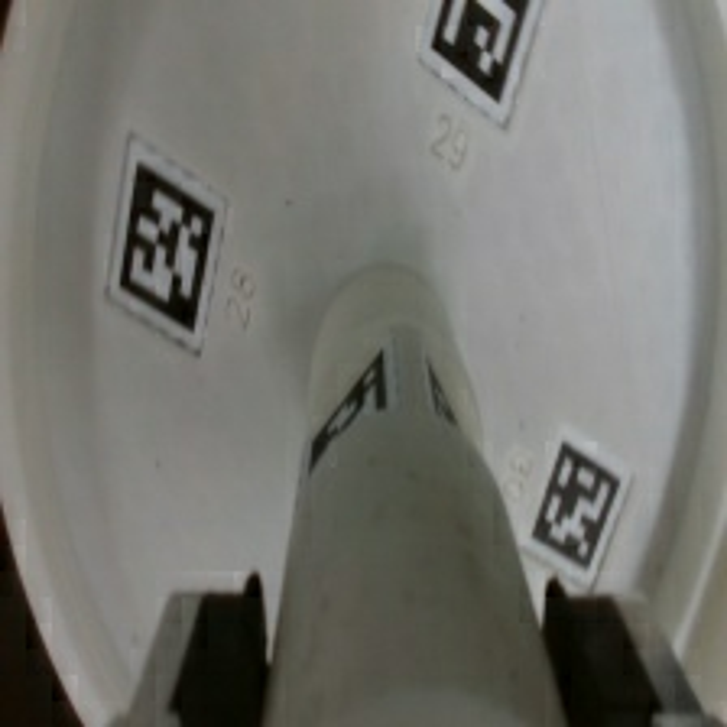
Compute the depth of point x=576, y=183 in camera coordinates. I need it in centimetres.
13.8 cm from the camera.
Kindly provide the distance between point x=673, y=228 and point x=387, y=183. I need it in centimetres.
I'd say 7.9 cm.
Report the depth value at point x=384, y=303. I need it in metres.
Maybe 0.108 m.
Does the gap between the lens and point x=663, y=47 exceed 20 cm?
no
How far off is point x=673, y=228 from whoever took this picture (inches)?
The camera is 5.6 in from point x=673, y=228.
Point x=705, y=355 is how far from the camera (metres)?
It's about 0.147 m away.
